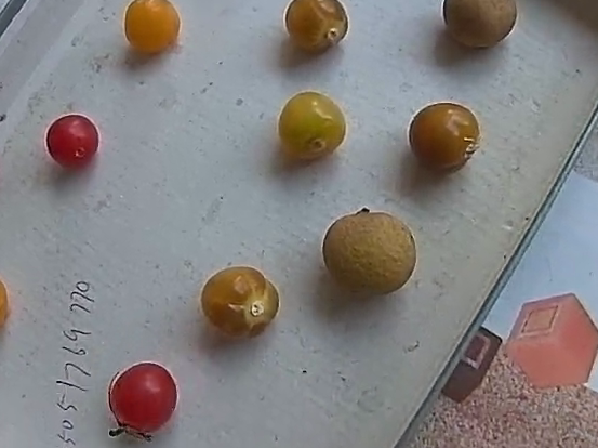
Question: Does the orange tomato @ 240,301 appear to the left or to the right of the brown fruit @ 370,250 in the frame?
A: right
B: left
Answer: B

Question: The orange tomato @ 240,301 wider than 1 cm?
A: Yes
B: No
Answer: A

Question: Compared with 6.1 cm, is the brown fruit @ 370,250 narrower?
A: Yes
B: No
Answer: A

